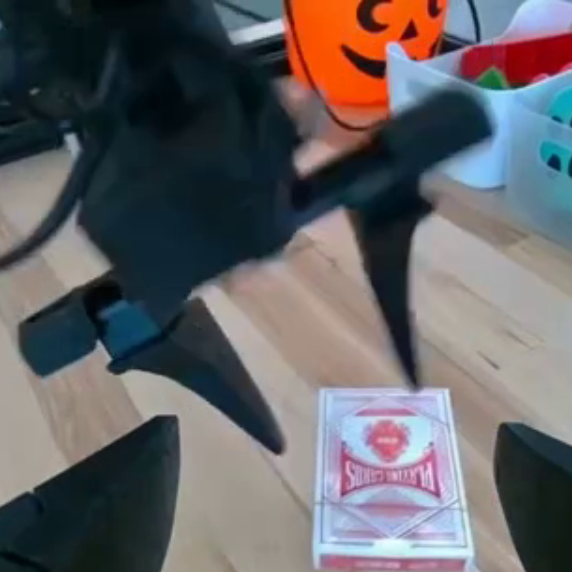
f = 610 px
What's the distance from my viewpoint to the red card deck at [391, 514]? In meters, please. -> The red card deck at [391, 514] sits about 0.268 m away.
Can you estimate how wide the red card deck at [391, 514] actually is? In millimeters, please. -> 64 mm wide.
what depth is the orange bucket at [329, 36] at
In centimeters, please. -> Depth: 55.3 cm.
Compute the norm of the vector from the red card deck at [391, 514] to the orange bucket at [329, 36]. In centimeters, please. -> Roughly 45.3 cm in a straight line.
